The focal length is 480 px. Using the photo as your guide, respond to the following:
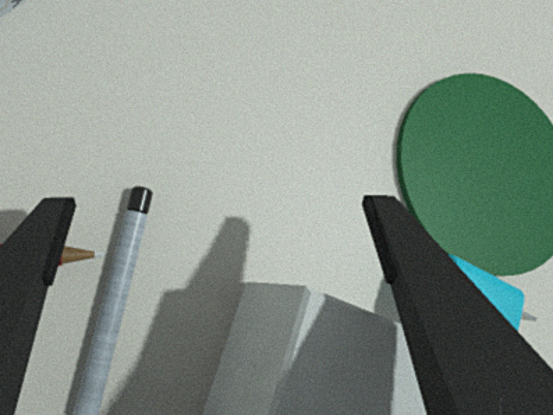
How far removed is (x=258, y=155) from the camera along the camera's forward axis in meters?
0.199

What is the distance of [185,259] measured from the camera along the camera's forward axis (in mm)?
183

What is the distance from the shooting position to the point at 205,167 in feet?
0.623

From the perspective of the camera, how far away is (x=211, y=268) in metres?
0.186

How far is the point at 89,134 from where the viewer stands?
0.175 meters

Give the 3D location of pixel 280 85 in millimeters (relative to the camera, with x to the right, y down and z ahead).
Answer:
(1, -53, 207)

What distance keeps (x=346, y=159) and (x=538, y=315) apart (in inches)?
4.45

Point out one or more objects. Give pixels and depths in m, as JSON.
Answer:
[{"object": "coaster", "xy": [485, 173], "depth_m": 0.235}, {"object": "pen", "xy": [109, 320], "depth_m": 0.162}]

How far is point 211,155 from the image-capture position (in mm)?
191

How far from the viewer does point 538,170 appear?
0.247 meters

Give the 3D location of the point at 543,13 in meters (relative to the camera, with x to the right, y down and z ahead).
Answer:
(0.143, -0.105, 0.271)

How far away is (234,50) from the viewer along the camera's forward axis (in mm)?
201
